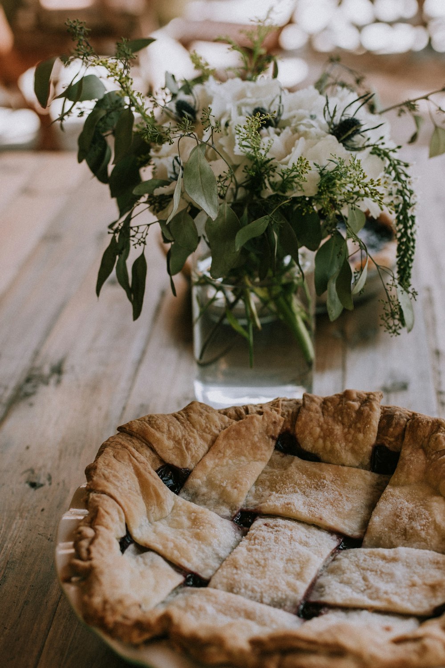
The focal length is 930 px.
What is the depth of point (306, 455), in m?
0.630
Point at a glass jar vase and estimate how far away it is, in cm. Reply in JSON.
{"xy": [252, 333], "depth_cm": 73.7}
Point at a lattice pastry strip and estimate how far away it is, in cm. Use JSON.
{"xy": [317, 493], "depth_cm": 60.3}
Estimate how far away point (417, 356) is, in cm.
82.5
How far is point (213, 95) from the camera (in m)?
0.641
